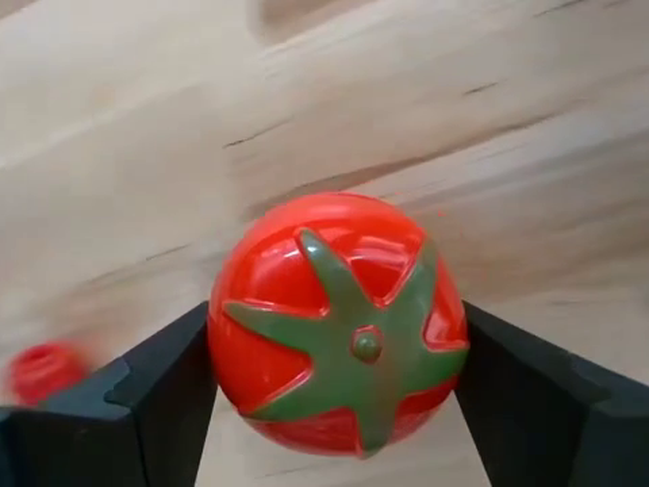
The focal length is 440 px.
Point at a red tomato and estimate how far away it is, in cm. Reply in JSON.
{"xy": [338, 323], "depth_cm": 7.8}
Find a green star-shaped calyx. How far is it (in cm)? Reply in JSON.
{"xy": [363, 338], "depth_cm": 7.7}
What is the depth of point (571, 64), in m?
0.114
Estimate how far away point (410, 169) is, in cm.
12.5
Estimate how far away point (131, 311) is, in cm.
14.9
